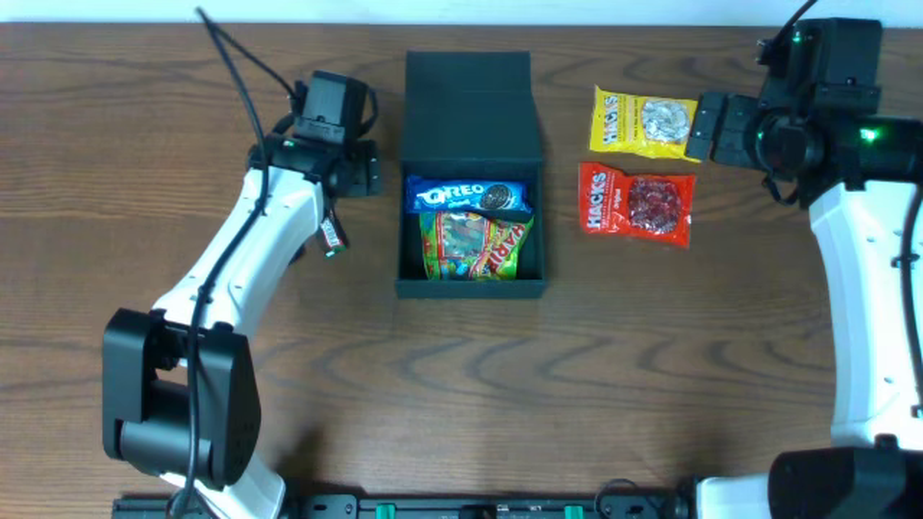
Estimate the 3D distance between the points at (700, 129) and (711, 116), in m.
0.016
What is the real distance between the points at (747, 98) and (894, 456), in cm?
36.0
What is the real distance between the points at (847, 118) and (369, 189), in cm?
51.3
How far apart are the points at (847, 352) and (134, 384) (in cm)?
48.0
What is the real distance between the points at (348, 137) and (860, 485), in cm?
51.7
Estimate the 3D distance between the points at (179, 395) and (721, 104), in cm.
55.2
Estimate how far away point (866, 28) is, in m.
0.492
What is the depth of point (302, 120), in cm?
64.4
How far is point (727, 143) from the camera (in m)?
0.638
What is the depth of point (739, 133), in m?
0.635
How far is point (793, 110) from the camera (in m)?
0.586
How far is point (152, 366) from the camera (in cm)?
48.6
